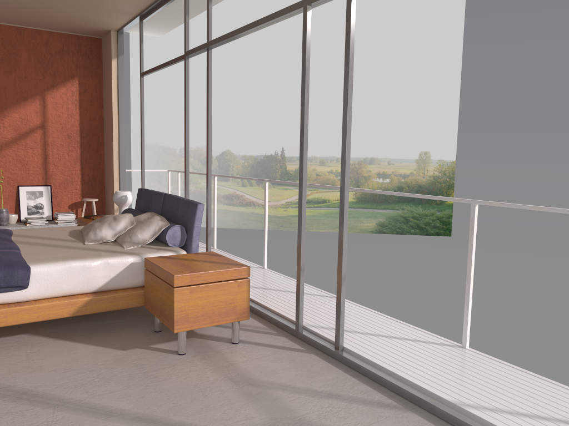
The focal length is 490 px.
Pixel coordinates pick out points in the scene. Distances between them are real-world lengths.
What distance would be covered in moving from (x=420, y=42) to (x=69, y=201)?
19.5 m

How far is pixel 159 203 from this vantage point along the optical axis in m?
4.83

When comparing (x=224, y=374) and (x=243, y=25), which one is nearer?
(x=224, y=374)

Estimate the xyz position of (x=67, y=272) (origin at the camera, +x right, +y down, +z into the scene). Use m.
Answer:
(-1.54, 0.42, 3.50)

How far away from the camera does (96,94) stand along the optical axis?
25.8 ft

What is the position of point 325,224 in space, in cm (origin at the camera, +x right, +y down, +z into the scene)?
(202, 56, 2432)

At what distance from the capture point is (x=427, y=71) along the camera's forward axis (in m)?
23.0

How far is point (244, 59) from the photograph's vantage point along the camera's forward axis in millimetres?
23878

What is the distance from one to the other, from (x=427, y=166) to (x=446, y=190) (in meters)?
1.47

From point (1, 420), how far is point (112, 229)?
2047 millimetres

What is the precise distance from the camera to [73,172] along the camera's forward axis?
780cm

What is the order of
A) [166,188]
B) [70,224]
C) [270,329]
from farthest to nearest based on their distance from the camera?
[166,188] → [70,224] → [270,329]

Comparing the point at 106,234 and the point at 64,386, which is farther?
the point at 106,234

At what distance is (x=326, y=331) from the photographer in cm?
360

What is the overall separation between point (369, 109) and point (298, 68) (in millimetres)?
3937

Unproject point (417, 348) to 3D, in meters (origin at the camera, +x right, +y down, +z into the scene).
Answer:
(0.90, 0.91, 3.32)

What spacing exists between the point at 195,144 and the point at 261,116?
3616 millimetres

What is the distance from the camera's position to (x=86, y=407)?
2606 millimetres

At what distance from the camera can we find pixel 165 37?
2421 centimetres

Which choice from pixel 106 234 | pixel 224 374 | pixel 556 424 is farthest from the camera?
pixel 106 234

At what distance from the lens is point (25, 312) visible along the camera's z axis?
3.32 meters

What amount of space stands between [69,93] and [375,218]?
18.2 meters
